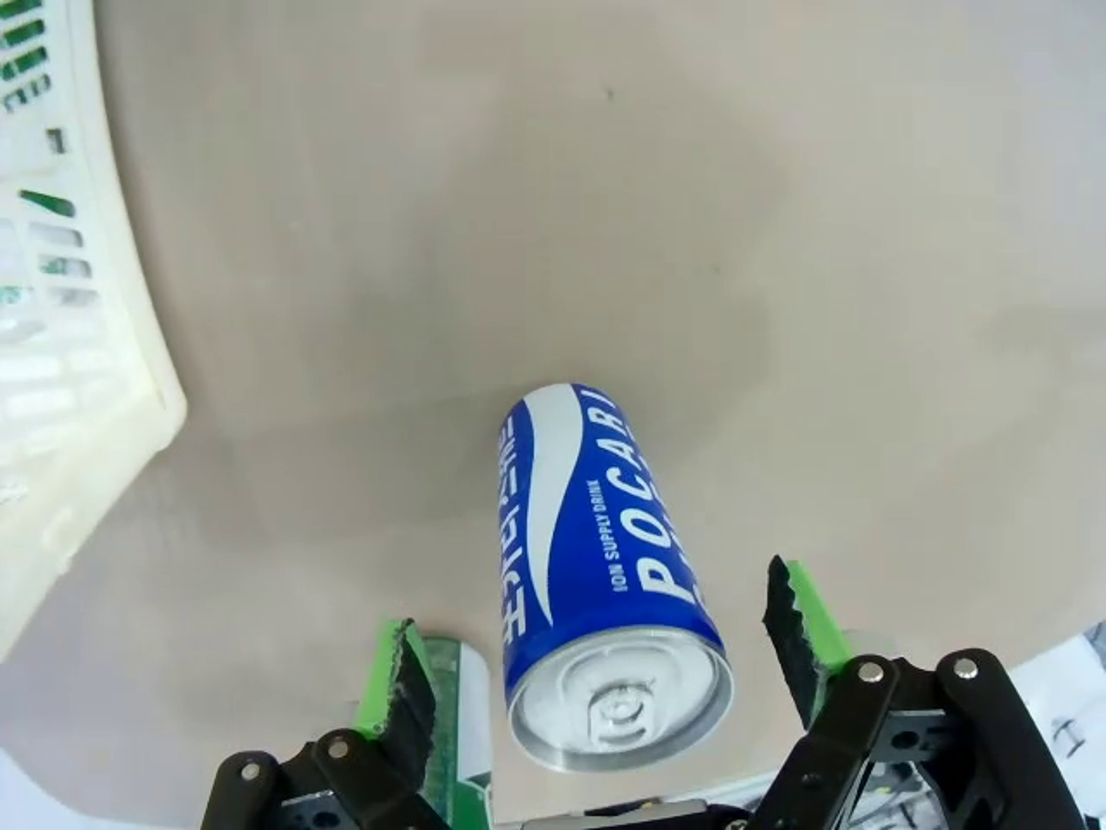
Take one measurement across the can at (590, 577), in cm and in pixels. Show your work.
Actual span ~ 4.6 cm
Edges: (501, 607), (682, 547)
Span in the image = sqrt((682 - 501)**2 + (607 - 547)**2) = 191 px
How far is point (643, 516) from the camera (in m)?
0.155
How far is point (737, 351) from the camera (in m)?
0.236
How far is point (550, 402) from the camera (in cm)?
21.5
